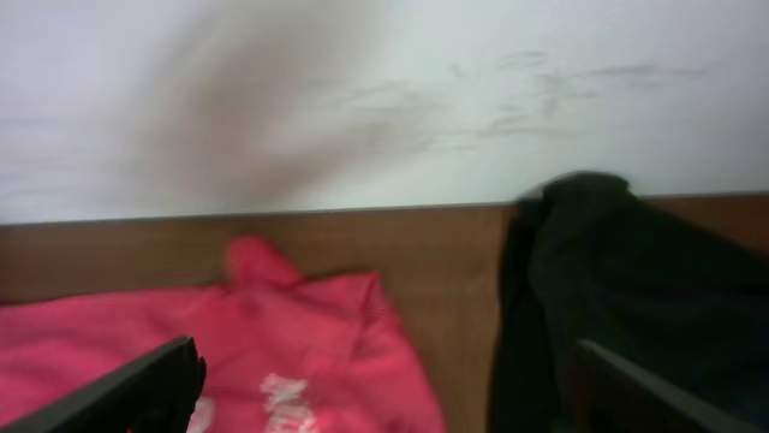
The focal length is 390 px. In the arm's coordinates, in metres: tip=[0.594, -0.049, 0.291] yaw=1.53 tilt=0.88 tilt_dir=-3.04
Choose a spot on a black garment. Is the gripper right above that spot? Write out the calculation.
Black garment: pixel (623, 278)
Going straight down, the gripper lands at: (435, 387)
Error right in the picture ≈ 0.170 m
Error up in the picture ≈ 0.086 m
Picture right, in the arm's axes = (cos(yaw), sin(yaw)) = (cos(1.53), sin(1.53)) = (0.041, 0.999)
Picture up, in the arm's axes = (-sin(yaw), cos(yaw)) = (-0.999, 0.041)
Move = error right × picture right + error up × picture up = 0.170 × (0.041, 0.999) + 0.086 × (-0.999, 0.041) = (-0.079, 0.173) m
New position = tip + move = (0.594, -0.049) + (-0.079, 0.173) = (0.515, 0.124) m
Distance to move = √((-0.079)² + 0.173²) = 0.190 m
Lined up (within 0.02 m)? 0.190 ≥ 0.02, so no
